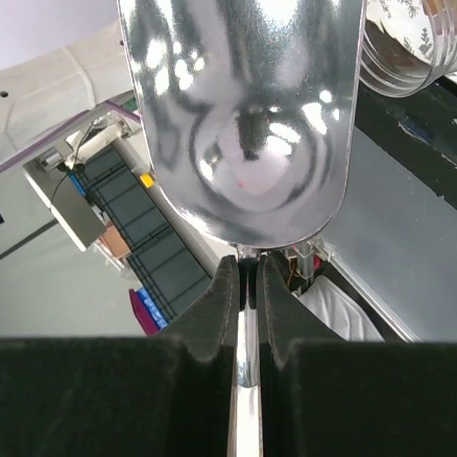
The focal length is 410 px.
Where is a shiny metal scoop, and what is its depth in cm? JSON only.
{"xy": [241, 44], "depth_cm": 10.1}
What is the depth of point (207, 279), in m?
2.421
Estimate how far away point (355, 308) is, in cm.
103.2
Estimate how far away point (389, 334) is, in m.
0.992
